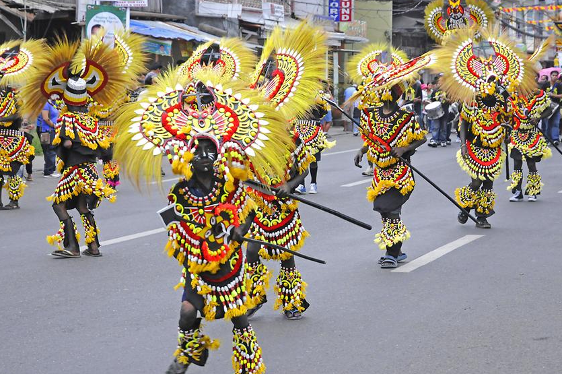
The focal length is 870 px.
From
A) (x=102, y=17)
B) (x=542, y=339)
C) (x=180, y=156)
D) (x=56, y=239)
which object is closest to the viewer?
(x=180, y=156)

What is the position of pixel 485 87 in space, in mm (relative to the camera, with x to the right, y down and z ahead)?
(2295, -1118, 9729)

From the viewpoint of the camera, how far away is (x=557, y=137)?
2234 centimetres

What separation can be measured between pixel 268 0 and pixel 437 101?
10281 millimetres

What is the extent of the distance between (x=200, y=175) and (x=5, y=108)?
7667 mm

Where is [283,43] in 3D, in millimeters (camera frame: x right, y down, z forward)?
(14, -975, 5890)

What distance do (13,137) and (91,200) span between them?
3.54 meters

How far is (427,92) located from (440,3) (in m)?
13.7

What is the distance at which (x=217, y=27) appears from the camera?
28.1m

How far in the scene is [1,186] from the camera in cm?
1173

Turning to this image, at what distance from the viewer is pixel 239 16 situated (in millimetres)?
28401

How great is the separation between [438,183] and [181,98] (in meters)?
10.3

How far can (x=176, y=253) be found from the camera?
15.5 feet

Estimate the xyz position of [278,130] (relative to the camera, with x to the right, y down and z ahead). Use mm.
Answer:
(-11, -313, 4799)

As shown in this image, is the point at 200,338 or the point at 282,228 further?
the point at 282,228

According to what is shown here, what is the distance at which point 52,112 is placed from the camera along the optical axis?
15.8 metres

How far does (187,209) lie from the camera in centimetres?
464

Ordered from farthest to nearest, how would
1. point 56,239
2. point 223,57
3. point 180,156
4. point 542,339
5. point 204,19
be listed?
point 204,19, point 56,239, point 223,57, point 542,339, point 180,156

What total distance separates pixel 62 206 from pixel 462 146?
4637mm

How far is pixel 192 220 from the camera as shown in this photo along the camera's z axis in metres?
4.63

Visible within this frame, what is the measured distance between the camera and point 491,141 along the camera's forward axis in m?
9.97

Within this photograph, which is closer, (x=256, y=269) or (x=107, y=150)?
(x=256, y=269)

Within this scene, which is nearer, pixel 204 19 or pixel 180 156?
pixel 180 156
